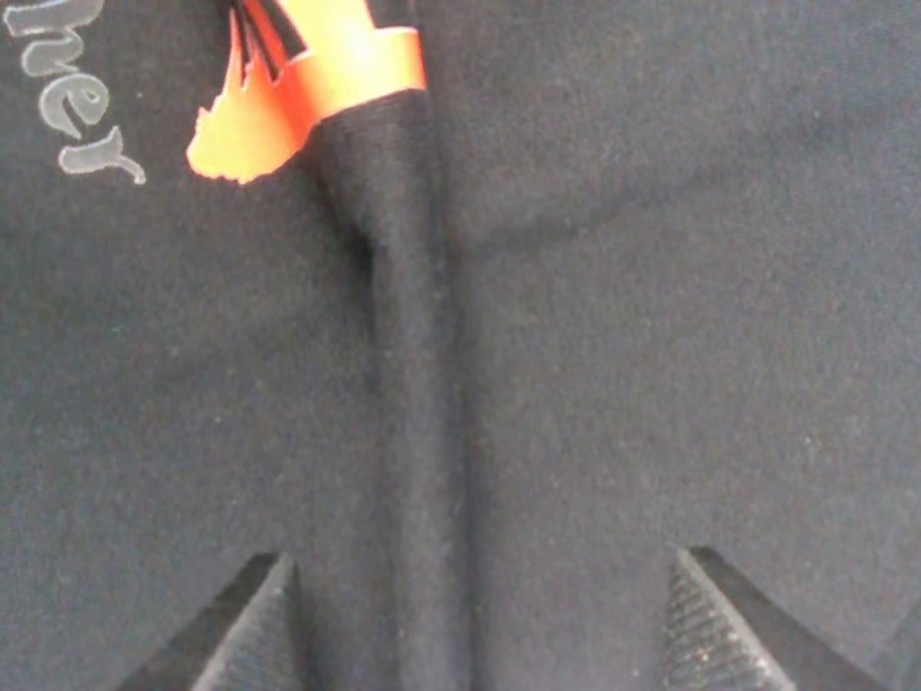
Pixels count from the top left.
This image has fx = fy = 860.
vertical error from the gripper's centerline to the black cloth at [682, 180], wrist view (mm; positive means up) = +47
the black cloth lateral side vs the fingertips = right
the black cloth axial distance ahead of gripper (mm) = 35
